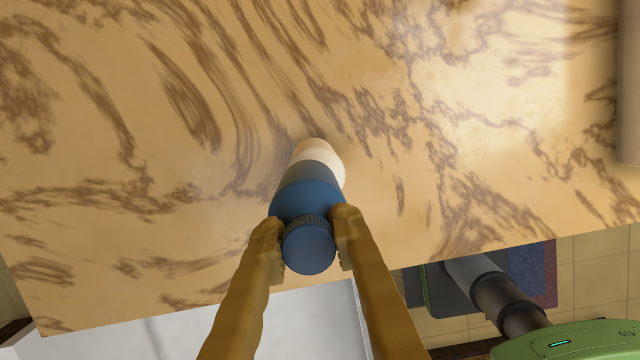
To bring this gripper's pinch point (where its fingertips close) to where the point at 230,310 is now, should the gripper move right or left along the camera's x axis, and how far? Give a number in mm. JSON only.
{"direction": "left", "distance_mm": 24}

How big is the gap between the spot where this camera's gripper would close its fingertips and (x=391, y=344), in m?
0.102

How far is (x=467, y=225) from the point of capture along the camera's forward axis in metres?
0.530

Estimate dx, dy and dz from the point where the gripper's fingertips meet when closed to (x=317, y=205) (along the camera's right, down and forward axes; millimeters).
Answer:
(5, -15, 0)

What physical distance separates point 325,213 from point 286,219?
23 millimetres

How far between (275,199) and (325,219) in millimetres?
40

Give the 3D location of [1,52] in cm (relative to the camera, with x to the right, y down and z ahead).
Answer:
(-49.5, -19.8, 45.2)

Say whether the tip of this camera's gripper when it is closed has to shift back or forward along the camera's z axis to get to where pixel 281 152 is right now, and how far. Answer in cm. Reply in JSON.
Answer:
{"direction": "forward", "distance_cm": 32.4}

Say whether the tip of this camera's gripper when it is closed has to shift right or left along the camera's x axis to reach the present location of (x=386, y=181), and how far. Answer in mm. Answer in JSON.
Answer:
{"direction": "right", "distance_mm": 123}

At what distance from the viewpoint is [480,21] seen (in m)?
0.457

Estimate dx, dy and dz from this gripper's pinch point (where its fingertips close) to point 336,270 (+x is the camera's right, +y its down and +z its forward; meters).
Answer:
(0.037, 0.139, 0.374)

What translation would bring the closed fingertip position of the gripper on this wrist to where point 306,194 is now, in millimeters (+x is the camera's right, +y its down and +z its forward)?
(-2, -21, 4)

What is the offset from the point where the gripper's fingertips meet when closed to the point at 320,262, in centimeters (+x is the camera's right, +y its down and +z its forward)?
(0.7, 1.1, -2.5)

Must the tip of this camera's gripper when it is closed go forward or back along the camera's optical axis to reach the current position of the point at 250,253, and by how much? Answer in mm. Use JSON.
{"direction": "back", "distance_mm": 33}

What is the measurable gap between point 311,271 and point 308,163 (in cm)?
11.6

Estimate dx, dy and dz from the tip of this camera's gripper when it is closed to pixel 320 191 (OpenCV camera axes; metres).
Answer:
(0.007, -0.023, 0.007)

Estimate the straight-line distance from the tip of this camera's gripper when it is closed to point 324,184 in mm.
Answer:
31

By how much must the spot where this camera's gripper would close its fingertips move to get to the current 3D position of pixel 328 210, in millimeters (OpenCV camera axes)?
(11, -12, 2)

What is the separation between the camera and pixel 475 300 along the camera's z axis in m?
1.033

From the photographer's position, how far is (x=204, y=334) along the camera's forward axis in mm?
1350
